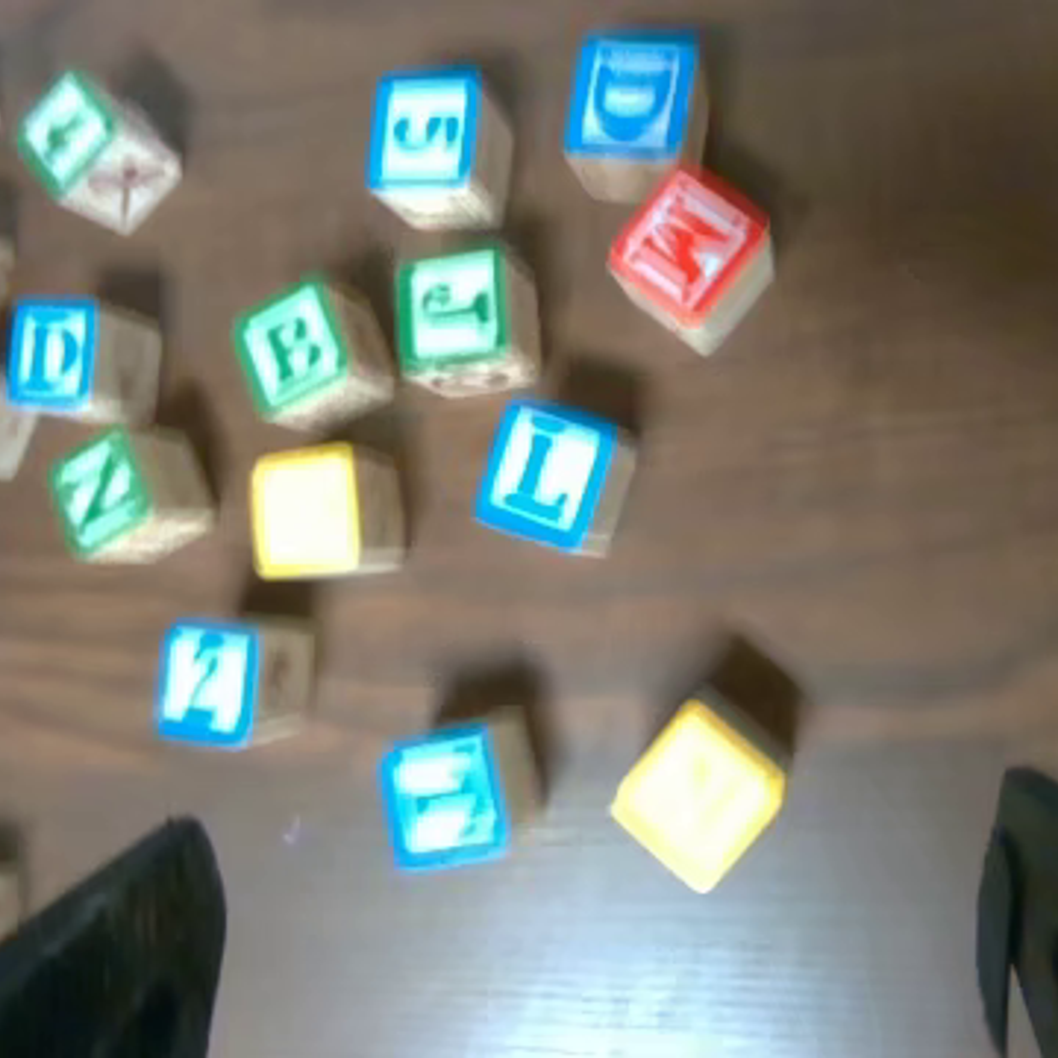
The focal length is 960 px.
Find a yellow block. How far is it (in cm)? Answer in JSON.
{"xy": [703, 789], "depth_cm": 22.5}
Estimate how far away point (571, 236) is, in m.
0.274
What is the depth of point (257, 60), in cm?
30.5
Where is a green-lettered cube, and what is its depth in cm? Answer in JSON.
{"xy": [468, 292], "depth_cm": 24.8}
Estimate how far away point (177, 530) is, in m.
0.287
